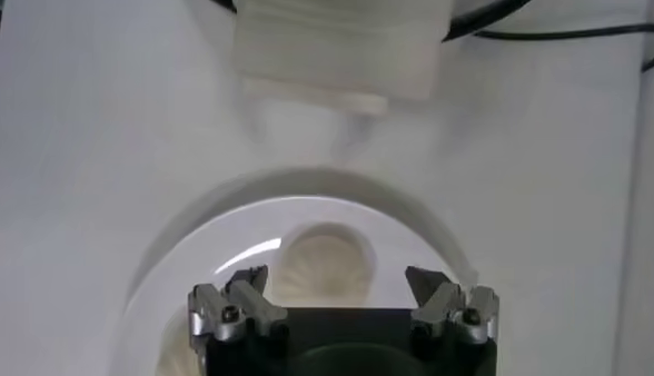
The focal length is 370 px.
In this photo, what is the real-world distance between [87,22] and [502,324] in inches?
18.25

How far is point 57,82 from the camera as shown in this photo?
1.009 ft

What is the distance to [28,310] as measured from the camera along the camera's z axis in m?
0.300

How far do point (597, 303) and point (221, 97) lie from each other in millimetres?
404

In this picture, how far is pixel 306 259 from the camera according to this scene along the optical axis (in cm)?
32.0

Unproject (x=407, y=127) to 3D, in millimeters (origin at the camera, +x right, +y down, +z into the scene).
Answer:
(74, -56, 337)

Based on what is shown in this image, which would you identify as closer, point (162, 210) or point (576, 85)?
point (162, 210)

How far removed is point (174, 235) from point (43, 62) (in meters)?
0.186

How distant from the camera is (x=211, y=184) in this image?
1.044 ft

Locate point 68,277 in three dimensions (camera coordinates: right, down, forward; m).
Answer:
(-0.220, 0.076, 0.304)

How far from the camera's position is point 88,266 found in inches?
12.04

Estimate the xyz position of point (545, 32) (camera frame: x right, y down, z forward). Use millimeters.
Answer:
(212, -150, 353)

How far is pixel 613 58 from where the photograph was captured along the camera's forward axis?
360mm

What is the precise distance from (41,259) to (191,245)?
13.2 centimetres

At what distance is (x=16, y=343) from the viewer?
0.977ft

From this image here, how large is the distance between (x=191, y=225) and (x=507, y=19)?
352 mm

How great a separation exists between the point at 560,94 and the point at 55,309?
1.634 ft

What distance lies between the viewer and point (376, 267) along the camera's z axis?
32.7cm

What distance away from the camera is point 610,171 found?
1.171 ft

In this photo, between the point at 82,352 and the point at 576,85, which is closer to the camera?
the point at 82,352
